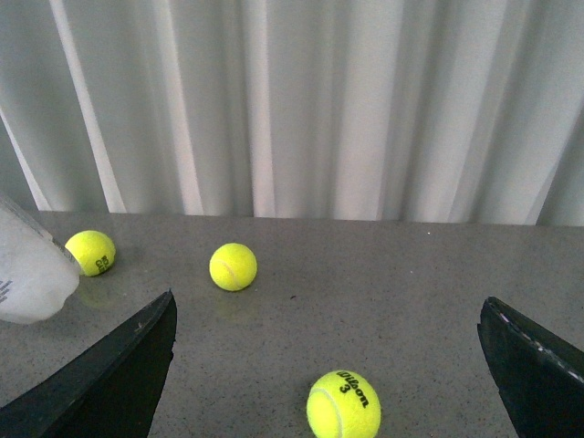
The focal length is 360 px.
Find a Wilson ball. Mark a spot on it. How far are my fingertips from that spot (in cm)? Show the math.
Where the fingertips would meet: at (320, 305), depth ~ 10.0 cm
Wilson ball: at (343, 404), depth ~ 31.6 cm
Ahead = object depth - fingertip depth = 31.6 - 10.0 = 21.6 cm
Right of the fingertips ~ 3.7 cm
Down from the fingertips ~ 13.6 cm
Distance = sqrt(ahead**2 + right**2 + down**2) = sqrt(21.6**2 + 3.7**2 + 13.6**2) = 25.8 cm
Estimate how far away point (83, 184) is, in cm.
75.6
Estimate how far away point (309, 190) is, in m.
0.731
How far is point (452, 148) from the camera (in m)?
0.647
